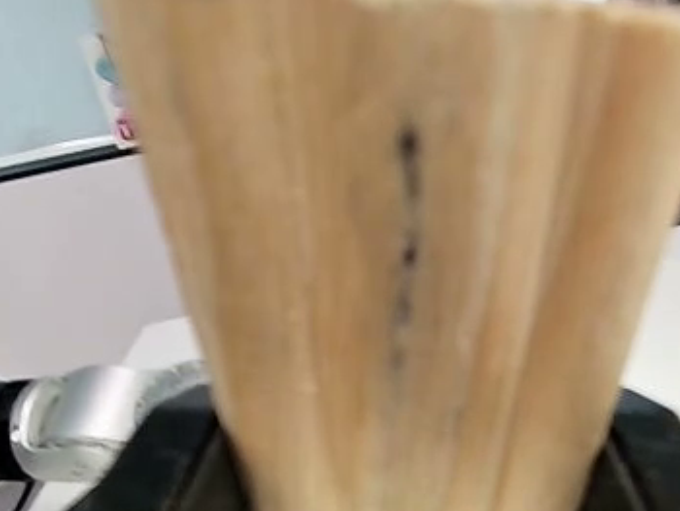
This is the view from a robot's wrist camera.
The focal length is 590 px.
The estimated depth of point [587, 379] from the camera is 2.3 inches.
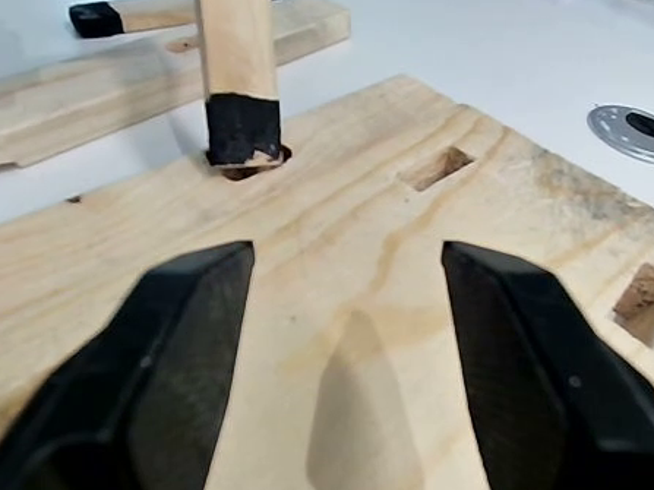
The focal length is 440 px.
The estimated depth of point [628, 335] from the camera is 4.9 inches.
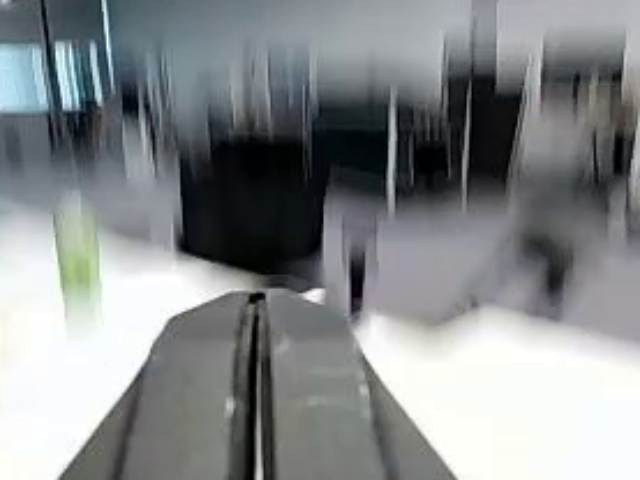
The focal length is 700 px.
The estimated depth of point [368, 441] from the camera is 2.6 inches.
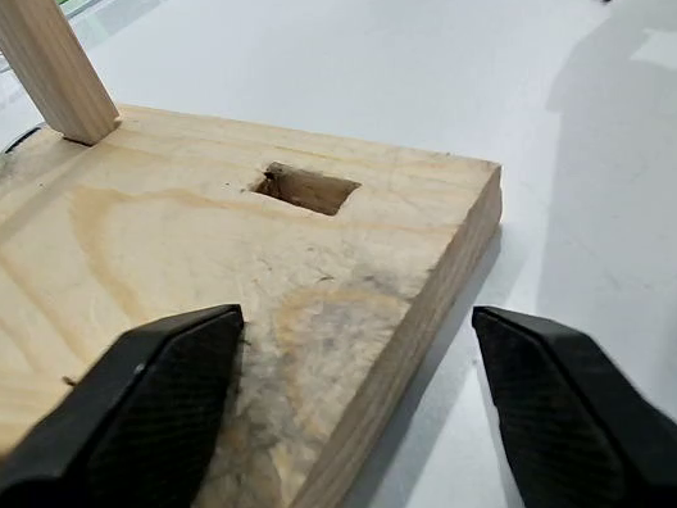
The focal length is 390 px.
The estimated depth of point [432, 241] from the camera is 3.8 inches.
